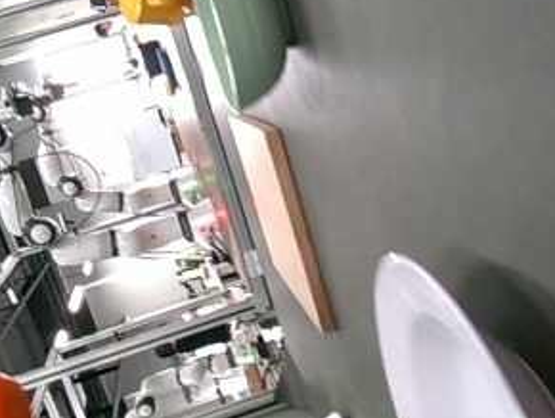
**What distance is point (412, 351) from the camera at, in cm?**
40 cm

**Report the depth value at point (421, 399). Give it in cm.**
41 cm

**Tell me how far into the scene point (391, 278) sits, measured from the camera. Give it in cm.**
37 cm

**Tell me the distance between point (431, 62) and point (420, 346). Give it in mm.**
151 mm

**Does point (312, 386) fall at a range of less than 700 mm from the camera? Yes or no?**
no

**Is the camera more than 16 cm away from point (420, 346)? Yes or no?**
yes

